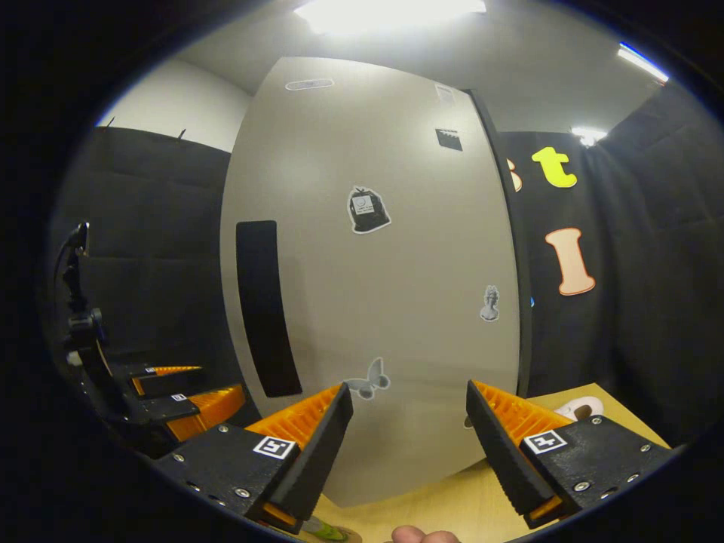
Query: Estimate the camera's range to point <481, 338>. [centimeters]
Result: 25.9 cm
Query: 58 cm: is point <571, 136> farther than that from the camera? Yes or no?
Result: Yes
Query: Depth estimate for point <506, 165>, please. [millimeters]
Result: 296 mm
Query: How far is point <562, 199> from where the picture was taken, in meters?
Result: 0.741 m
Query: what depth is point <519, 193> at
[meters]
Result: 0.835 m
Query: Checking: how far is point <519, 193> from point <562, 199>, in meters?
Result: 0.212 m
